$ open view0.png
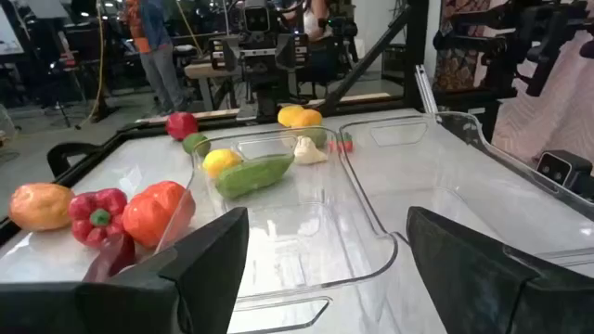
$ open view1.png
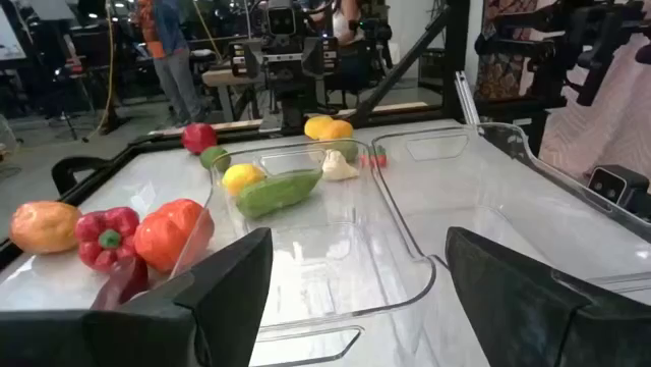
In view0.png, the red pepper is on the left.
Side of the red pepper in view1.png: left.
